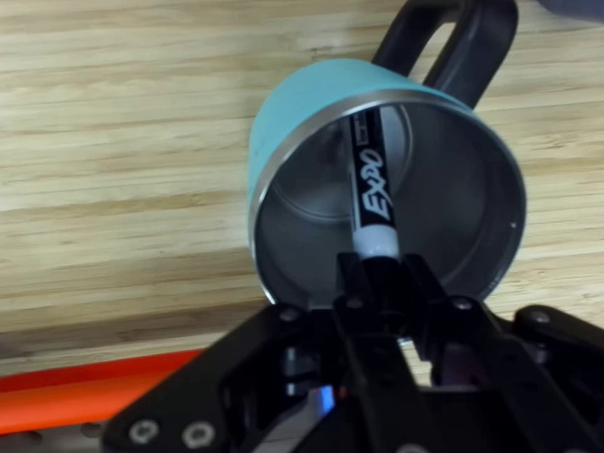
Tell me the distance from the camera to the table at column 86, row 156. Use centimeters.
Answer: approximately 24.1 cm
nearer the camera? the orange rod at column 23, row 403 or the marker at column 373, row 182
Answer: the marker
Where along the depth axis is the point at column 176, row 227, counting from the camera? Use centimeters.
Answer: approximately 26.1 cm
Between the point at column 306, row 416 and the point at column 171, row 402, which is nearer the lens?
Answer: the point at column 171, row 402
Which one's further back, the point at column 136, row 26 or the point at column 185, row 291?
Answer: the point at column 185, row 291
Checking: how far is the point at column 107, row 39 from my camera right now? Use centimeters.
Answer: approximately 21.9 cm
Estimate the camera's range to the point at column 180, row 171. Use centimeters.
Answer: approximately 24.8 cm
